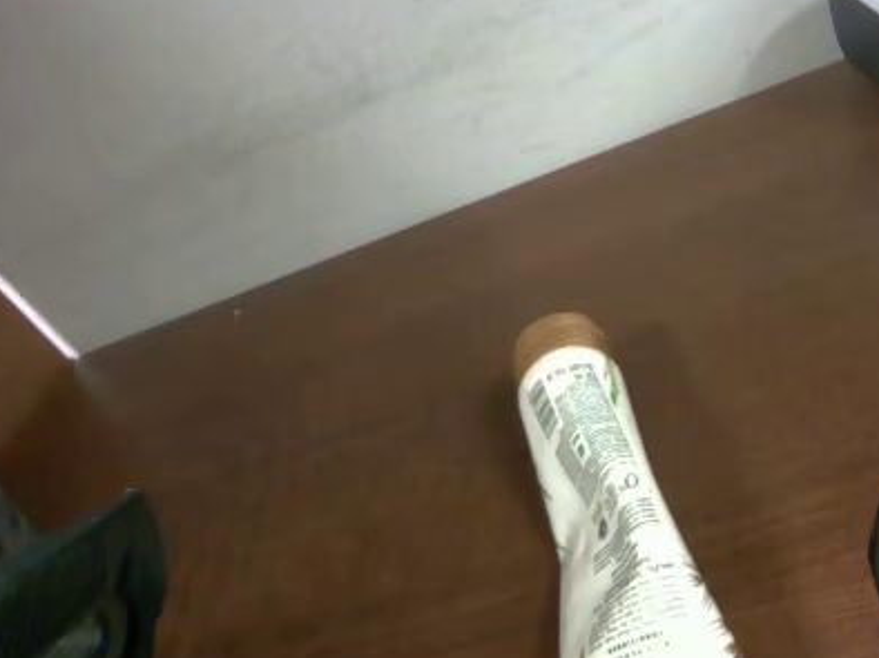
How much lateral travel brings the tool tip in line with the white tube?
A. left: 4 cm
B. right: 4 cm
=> B
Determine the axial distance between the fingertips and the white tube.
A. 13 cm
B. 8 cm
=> B
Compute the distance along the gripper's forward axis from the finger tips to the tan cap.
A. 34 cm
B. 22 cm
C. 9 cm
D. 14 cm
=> B
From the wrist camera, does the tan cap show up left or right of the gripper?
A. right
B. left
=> A
